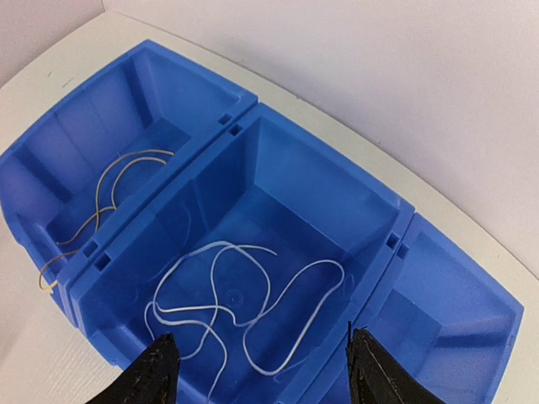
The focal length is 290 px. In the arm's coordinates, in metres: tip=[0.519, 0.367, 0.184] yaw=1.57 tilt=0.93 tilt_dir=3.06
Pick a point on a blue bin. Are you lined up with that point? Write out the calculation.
Blue bin: at (448, 321)
Where the gripper would land if lowered straight down: (241, 341)
Error right in the image: about 0.223 m
Error up in the image: about -0.001 m
Image right, in the arm's axes = (cos(yaw), sin(yaw)) = (cos(1.57), sin(1.57)) = (0.001, 1.000)
Image up, in the arm's axes = (-sin(yaw), cos(yaw)) = (-1.000, 0.001)
Move = error right * image right + error up * image up = 0.223 * (0.001, 1.000) + (-0.001) * (-1.000, 0.001) = (0.001, 0.223) m
Goal = tip + move = (0.519, 0.367) + (0.001, 0.223) = (0.520, 0.590) m
Distance to move = sqrt(0.001^2 + 0.223^2) = 0.223 m
Lined up (within 0.02 m)? 0.223 >= 0.02, so no
